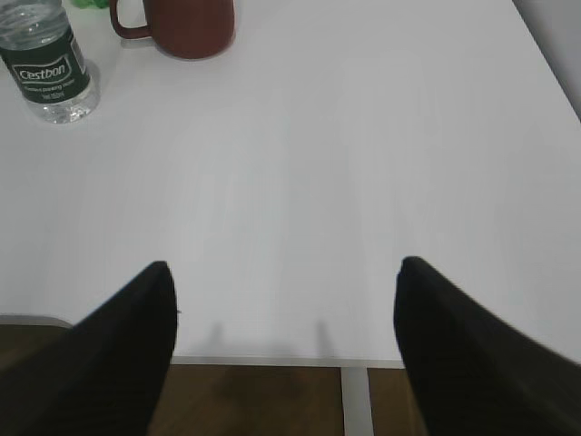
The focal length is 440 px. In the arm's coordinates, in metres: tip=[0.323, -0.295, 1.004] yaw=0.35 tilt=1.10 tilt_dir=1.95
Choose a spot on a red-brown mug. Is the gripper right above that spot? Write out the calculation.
Red-brown mug: at (182, 24)
Where the gripper would land: (297, 432)
Offset right in the picture ≈ -0.096 m
Offset up in the picture ≈ 0.324 m
Picture right, in the arm's axes = (cos(yaw), sin(yaw)) = (cos(0.35), sin(0.35)) = (0.939, 0.343)
Picture up, in the arm's axes = (-sin(yaw), cos(yaw)) = (-0.343, 0.939)
Move = offset right × picture right + offset up × picture up = -0.096 × (0.939, 0.343) + 0.324 × (-0.343, 0.939) = (-0.201, 0.271) m
Target = tip + move = (0.323, -0.295) + (-0.201, 0.271) = (0.122, -0.024) m
Distance to move = √((-0.201)² + 0.271²) = 0.337 m
Lined up (within 0.02 m)? 0.337 ≥ 0.02, so no
